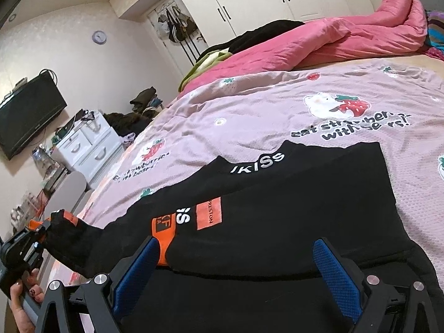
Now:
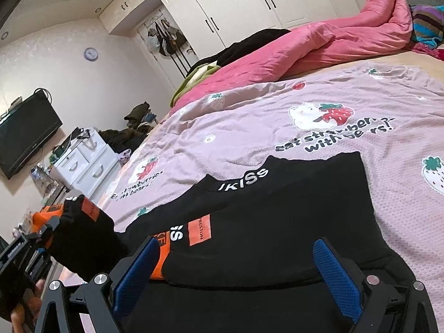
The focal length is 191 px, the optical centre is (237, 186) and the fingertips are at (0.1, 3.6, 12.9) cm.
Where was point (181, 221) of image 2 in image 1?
[189, 203]
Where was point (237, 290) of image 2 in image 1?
[249, 281]
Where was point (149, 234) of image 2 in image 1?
[152, 217]
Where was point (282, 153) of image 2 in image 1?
[299, 139]
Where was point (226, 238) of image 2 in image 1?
[238, 224]
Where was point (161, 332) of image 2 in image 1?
[163, 325]
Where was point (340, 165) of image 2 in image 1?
[360, 154]
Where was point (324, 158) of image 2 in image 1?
[343, 147]
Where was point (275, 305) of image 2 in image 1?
[291, 297]
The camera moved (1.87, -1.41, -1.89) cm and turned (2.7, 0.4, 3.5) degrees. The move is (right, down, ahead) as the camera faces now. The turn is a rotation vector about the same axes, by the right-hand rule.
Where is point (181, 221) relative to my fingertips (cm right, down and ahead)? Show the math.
Same point in image 1: (189, 203)
Lens distortion: small
With the camera's turn undone = (189, 203) rotated by (-2.7, -0.4, -3.5) degrees = (189, 215)
Parallax in x = 189 - 181 = 8 px, too small to triangulate
Estimated depth ~ 32.0 cm
Right of the camera ~ -9.7 cm
Down from the camera ~ 6.1 cm
Offset = (right, down, depth) - fingertips = (-9.7, 6.1, 32.0) - (0.1, 3.6, 12.9) = (-9.8, 2.5, 19.1) cm
Between the fingers? no
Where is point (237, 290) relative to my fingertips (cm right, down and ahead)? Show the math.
Same point in image 1: (249, 281)
Lens distortion: too large to triangulate
Estimated depth ~ 19.2 cm
Right of the camera ~ 0.0 cm
Down from the camera ~ 11.8 cm
Offset = (right, down, depth) - fingertips = (0.0, 11.8, 19.2) - (0.1, 3.6, 12.9) = (-0.1, 8.2, 6.3) cm
Between the fingers? no
